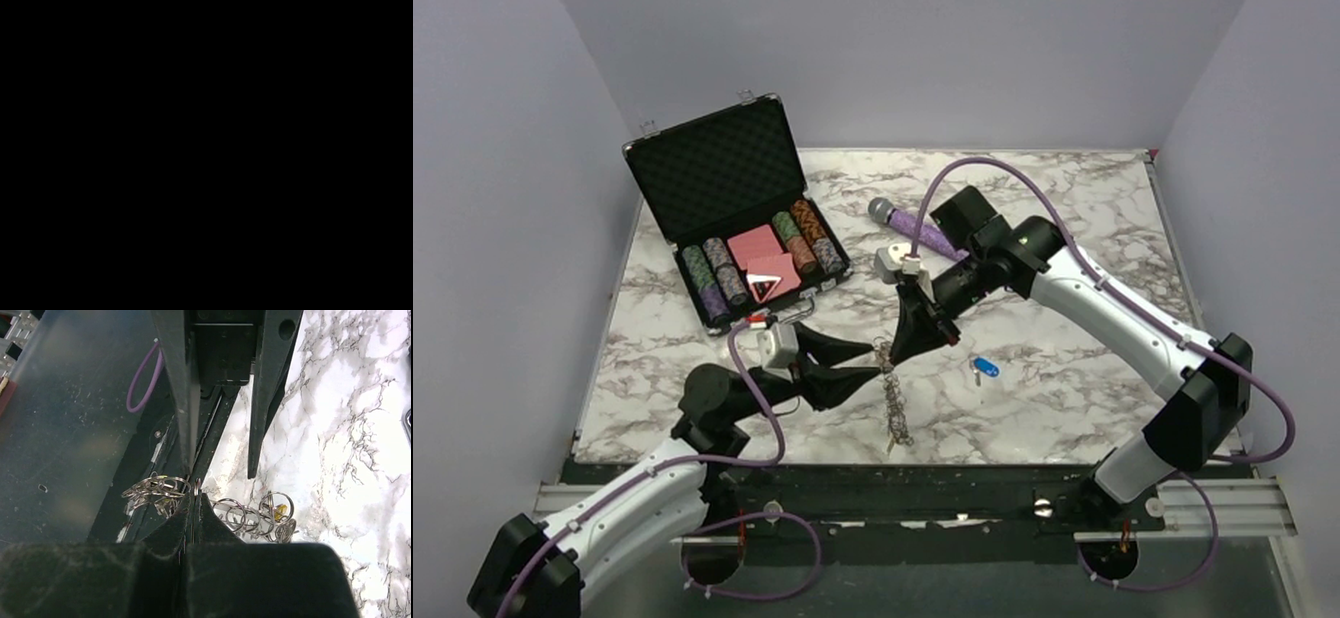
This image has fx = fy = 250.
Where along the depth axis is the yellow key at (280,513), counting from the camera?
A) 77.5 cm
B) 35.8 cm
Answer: B) 35.8 cm
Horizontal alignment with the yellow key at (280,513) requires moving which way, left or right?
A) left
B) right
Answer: B) right
